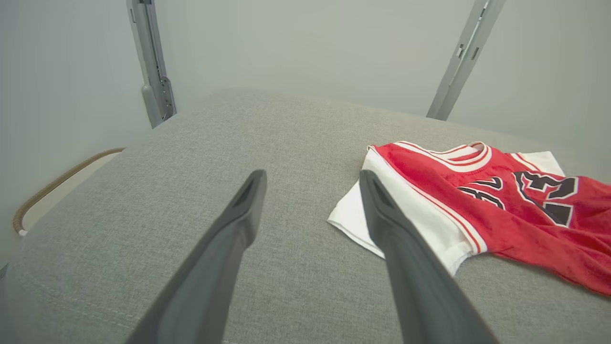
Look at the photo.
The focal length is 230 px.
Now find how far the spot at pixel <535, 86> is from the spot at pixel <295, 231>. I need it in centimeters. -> 93.6 cm
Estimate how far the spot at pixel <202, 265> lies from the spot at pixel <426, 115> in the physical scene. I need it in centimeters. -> 89.9 cm
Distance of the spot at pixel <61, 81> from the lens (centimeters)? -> 48.0 cm
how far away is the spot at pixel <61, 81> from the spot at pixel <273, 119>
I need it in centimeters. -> 49.7 cm
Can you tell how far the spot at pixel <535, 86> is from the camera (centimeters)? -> 70.1 cm
